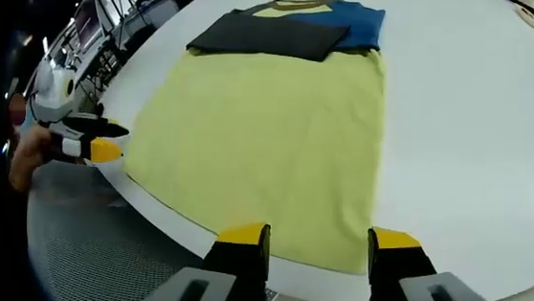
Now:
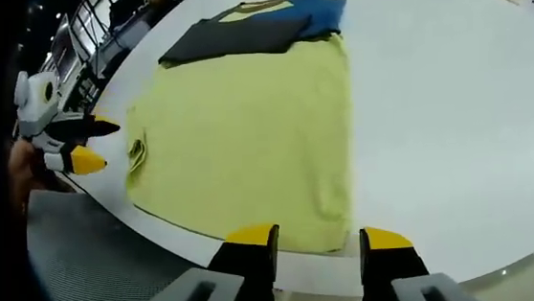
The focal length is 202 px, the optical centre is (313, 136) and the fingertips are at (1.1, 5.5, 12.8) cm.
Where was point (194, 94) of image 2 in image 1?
[222, 88]
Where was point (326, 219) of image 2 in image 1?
[348, 239]
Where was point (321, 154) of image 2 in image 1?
[348, 175]
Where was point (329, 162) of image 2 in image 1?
[355, 184]
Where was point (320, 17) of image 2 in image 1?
[359, 29]
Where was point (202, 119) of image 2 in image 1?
[228, 116]
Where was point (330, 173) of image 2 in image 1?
[355, 195]
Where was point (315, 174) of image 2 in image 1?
[341, 195]
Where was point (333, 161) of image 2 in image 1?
[360, 184]
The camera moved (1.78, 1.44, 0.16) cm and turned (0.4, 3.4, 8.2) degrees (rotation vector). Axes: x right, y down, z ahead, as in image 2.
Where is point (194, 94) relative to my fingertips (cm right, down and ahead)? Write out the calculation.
In image 1: (222, 88)
Lens distortion: too large to triangulate
Depth by eye ~ 22.8 cm
Right of the camera ~ -15.6 cm
Down from the camera ~ -5.5 cm
From the fingertips = (right, down, depth) - fingertips = (-15.6, -5.5, 22.8) - (1.1, 5.5, 12.8) = (-16.7, -11.0, 10.0) cm
Would closing now pinch that exact spot? no
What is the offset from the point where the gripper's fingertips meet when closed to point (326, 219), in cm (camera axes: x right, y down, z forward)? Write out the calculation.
In image 1: (348, 239)
Lens distortion: too large to triangulate
Depth by eye ~ 13.3 cm
Right of the camera ~ 0.9 cm
Down from the camera ~ 5.8 cm
From the fingertips = (right, down, depth) - fingertips = (0.9, 5.8, 13.3) - (1.1, 5.5, 12.8) = (-0.2, 0.3, 0.5) cm
Would closing now pinch that exact spot? maybe
